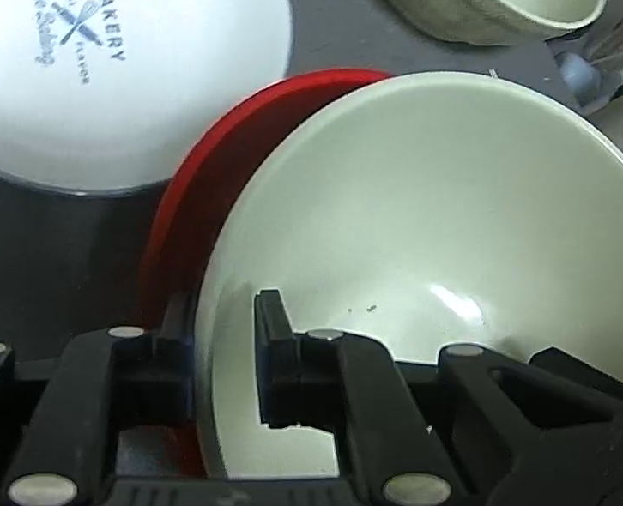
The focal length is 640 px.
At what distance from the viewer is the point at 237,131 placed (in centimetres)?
19.0

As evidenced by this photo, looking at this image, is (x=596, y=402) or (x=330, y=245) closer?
(x=596, y=402)

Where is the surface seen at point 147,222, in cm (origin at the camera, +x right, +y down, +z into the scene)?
(-6.5, -1.1, 24.9)

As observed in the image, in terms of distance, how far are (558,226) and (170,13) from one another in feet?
0.599

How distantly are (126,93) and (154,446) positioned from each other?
0.141 metres

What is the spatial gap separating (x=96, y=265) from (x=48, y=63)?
8.4 cm

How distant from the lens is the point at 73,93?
0.237 metres

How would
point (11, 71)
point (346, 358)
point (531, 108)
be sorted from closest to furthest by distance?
1. point (346, 358)
2. point (531, 108)
3. point (11, 71)

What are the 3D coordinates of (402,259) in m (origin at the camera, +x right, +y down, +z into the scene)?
(0.030, 0.003, 0.211)

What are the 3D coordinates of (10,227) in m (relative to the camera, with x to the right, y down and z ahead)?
(-0.113, -0.007, 0.223)

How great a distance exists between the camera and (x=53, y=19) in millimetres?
238

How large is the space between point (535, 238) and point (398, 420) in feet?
0.451

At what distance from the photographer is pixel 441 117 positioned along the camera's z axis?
17.5 centimetres

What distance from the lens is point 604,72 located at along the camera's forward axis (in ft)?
2.512

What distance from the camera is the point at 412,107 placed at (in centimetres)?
17.0

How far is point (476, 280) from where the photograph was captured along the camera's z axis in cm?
21.5

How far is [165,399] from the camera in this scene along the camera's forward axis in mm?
103

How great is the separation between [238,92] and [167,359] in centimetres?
16.8

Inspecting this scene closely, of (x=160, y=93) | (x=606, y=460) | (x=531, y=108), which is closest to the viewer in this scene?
(x=606, y=460)

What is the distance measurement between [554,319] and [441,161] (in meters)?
0.069

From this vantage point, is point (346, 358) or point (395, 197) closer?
point (346, 358)

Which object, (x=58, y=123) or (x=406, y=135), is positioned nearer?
(x=406, y=135)

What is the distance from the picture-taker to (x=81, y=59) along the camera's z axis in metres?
0.241
